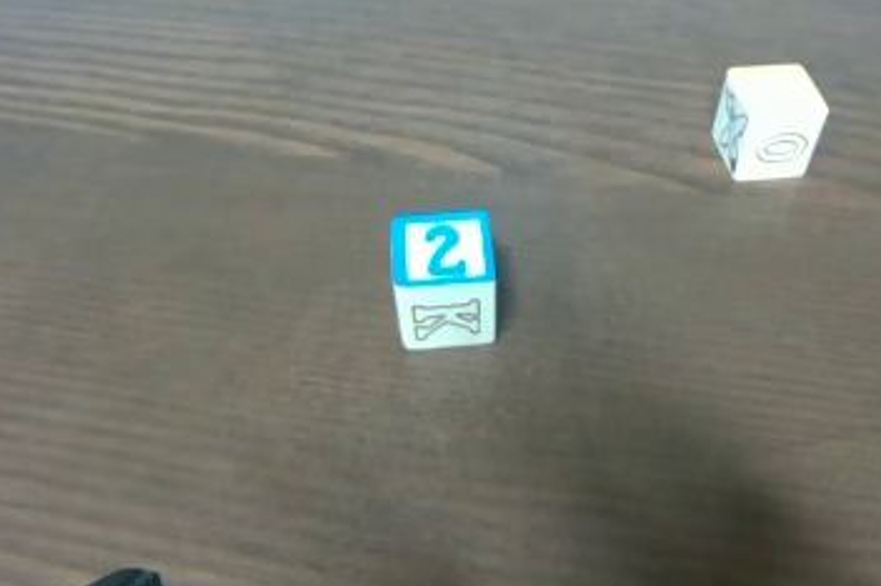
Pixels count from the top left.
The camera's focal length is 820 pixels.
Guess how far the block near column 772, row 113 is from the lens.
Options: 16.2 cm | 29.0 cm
29.0 cm
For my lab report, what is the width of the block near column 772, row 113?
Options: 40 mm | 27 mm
40 mm
